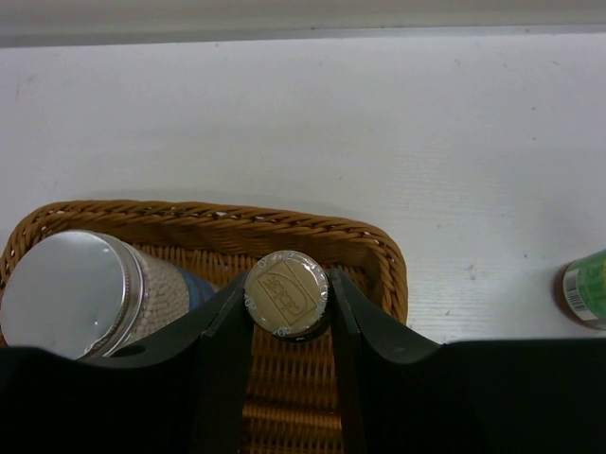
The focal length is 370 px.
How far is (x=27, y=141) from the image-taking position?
385mm

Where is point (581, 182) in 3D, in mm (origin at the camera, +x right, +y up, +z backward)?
(234, 41, -310)

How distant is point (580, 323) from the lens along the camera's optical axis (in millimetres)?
274

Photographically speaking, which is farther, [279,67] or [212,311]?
[279,67]

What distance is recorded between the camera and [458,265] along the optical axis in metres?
0.298

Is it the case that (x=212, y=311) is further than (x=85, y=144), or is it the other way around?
(x=85, y=144)

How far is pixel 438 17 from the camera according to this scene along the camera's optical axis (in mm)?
396

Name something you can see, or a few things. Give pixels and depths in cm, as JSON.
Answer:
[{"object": "grey-capped jar", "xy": [66, 294], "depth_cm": 15.4}, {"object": "slim tan-capped sauce bottle", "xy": [286, 294], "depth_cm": 12.3}]

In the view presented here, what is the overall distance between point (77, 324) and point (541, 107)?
1.284 ft

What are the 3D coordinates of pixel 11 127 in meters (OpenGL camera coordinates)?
(-0.314, 0.110, -0.394)

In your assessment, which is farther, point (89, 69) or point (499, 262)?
point (89, 69)

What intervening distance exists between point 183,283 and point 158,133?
22.0cm

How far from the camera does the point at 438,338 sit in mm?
282

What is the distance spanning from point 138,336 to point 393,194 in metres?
0.232

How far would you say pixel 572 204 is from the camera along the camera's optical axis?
0.999 feet

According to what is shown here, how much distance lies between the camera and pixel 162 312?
0.594 ft

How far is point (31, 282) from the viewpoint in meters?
0.158

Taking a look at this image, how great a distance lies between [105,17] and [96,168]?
0.206 metres
